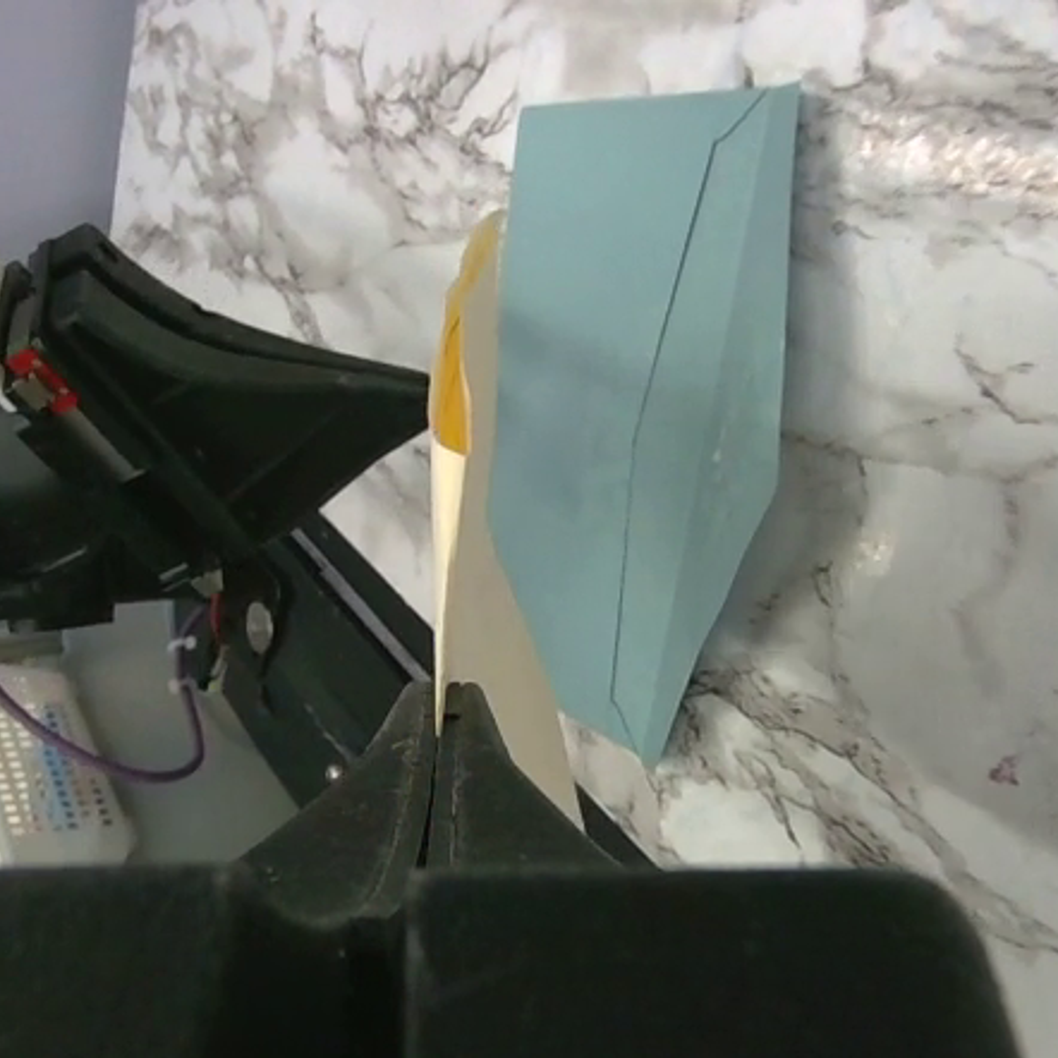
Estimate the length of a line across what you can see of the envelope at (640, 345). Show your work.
Real size ≈ 22.2 cm
Endpoints: (619, 741), (654, 98)
Apparent size = √((654 − 619)² + (741 − 98)²) = 644 px
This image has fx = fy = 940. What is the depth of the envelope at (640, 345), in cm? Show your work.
Depth = focal length × real size ÷ apparent size = 940 × 22.2 ÷ 644 = 32.4 cm
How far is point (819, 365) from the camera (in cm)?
27.3
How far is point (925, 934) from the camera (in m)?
0.03
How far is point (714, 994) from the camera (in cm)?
3.1
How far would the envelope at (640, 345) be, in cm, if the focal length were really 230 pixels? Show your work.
Depth = focal length × real size ÷ apparent size = 230 × 22.2 ÷ 644 = 7.9 cm
